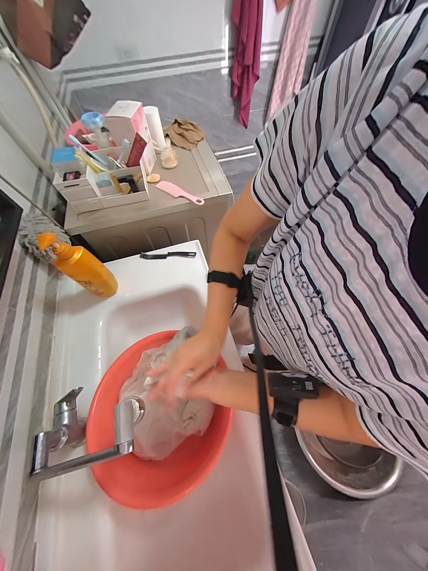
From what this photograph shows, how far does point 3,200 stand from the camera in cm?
40.1

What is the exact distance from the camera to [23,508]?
367mm

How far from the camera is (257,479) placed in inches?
19.30

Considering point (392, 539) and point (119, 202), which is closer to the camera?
point (119, 202)

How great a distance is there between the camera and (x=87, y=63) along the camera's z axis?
39.59 inches

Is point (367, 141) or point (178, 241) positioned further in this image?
point (178, 241)

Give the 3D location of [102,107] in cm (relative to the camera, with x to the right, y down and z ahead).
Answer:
(-77.9, -124.7, 130.2)

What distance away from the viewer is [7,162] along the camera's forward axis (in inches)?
22.27

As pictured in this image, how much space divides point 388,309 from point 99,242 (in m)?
0.808

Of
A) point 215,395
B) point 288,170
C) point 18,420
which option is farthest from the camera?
point 18,420

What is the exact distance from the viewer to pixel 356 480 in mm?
977

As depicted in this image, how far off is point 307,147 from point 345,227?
0.092 meters

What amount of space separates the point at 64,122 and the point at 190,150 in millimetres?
699

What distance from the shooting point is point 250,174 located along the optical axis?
2193 millimetres

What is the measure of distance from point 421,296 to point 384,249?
0.144 feet

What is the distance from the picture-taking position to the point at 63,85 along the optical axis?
110.9cm

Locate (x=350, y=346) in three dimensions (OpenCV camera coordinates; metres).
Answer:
(0.143, 0.065, 0.195)

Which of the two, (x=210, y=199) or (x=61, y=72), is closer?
(x=210, y=199)

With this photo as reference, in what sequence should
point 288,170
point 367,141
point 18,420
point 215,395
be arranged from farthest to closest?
point 18,420 → point 215,395 → point 288,170 → point 367,141

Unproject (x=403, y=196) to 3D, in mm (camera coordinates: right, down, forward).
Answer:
(140, -66, 138)

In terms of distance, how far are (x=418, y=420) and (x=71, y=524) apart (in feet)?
2.357

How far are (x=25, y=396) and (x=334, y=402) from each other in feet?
2.074

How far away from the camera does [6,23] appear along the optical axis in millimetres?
706
